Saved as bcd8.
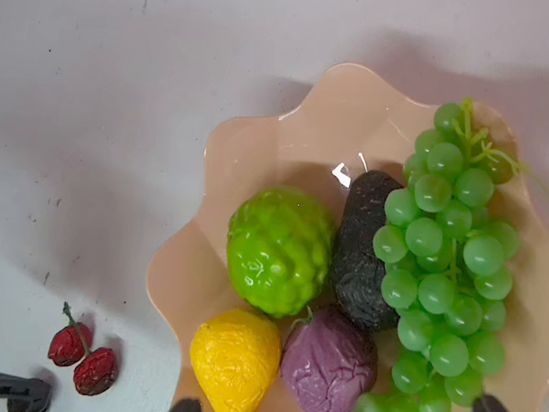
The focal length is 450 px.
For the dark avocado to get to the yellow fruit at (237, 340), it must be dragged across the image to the left.
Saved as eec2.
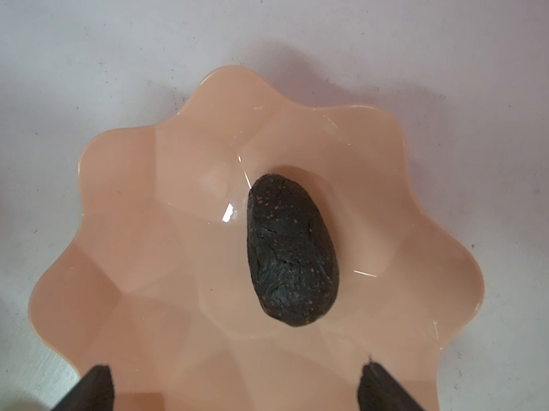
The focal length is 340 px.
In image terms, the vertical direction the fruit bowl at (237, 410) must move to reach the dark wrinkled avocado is up.
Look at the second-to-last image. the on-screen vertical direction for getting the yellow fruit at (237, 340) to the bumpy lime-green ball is up
